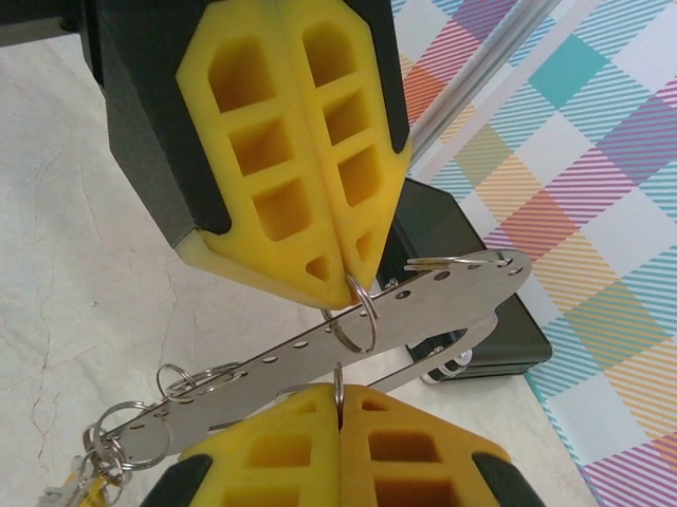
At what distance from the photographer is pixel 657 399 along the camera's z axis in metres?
0.487

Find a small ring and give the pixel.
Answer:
[339, 382]

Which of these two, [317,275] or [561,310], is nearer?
[317,275]

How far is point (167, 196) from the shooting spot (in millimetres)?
74

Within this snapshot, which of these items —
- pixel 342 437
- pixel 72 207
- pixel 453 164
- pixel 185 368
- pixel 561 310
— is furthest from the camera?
pixel 453 164

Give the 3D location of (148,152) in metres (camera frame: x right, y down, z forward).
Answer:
(-0.031, -0.017, 0.070)

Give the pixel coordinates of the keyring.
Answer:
(359, 318)

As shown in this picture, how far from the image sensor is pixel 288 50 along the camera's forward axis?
2.76 inches

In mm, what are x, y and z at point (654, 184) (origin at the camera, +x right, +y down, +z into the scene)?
(411, -91, 528)

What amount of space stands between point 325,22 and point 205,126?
0.029 meters

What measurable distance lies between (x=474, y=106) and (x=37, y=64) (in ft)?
2.187

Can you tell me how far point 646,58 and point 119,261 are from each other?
2.276 feet

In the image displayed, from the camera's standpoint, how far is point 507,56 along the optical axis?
721 mm

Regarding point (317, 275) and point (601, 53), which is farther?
point (601, 53)

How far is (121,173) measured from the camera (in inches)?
15.17

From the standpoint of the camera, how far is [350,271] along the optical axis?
8.9 centimetres

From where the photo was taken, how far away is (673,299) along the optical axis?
492mm

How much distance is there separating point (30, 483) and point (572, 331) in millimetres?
605

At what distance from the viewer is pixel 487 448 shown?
0.064 m
